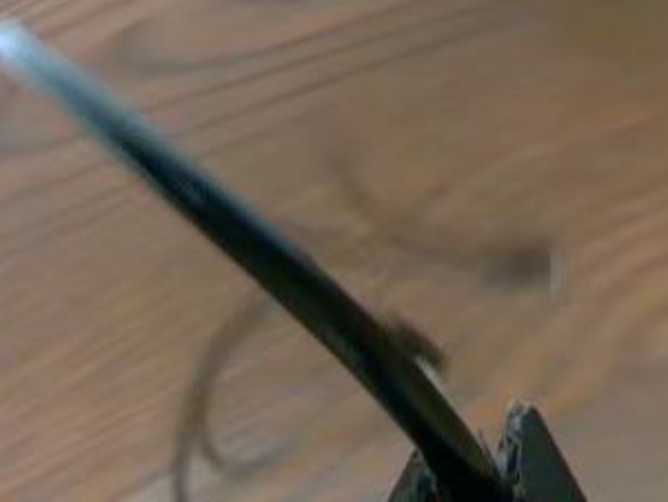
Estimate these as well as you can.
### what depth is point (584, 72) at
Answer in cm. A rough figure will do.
Roughly 36 centimeters.

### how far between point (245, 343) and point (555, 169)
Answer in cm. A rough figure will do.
Roughly 18 centimeters.

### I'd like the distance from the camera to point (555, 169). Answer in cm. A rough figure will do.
Roughly 36 centimeters.

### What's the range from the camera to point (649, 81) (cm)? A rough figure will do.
Roughly 35 centimeters.

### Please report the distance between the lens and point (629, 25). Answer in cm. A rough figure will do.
Roughly 36 centimeters.

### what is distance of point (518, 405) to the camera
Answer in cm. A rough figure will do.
Roughly 34 centimeters.

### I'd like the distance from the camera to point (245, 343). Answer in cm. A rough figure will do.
Roughly 39 centimeters.

